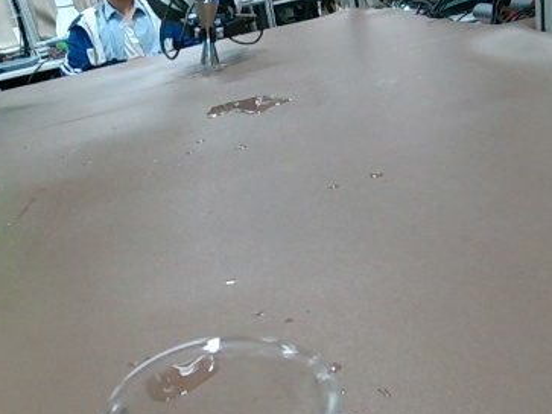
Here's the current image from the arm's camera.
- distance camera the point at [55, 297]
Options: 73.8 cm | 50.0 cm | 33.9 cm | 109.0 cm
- 33.9 cm
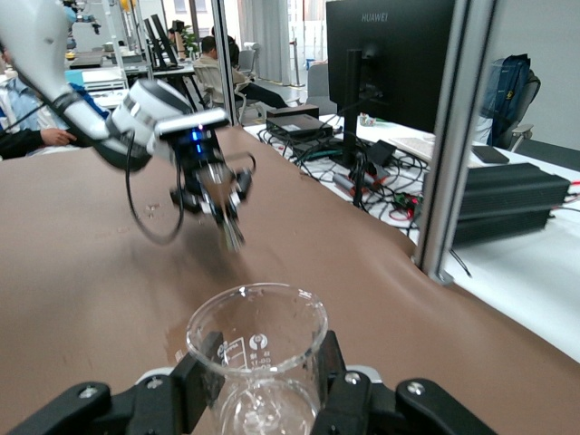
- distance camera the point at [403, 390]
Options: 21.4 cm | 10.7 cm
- 10.7 cm
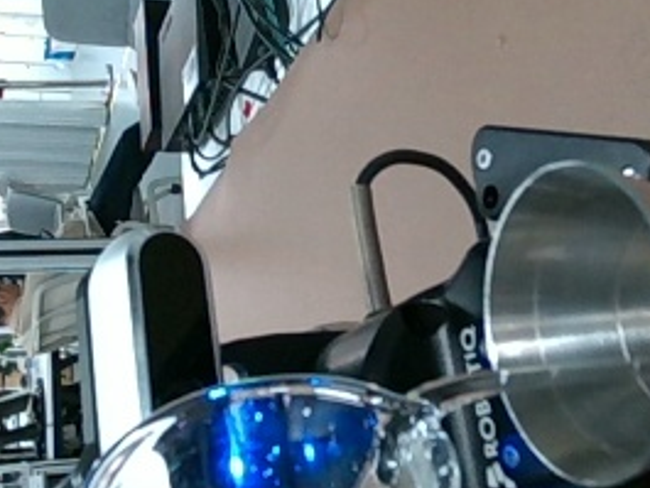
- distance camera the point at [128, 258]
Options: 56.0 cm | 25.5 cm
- 25.5 cm
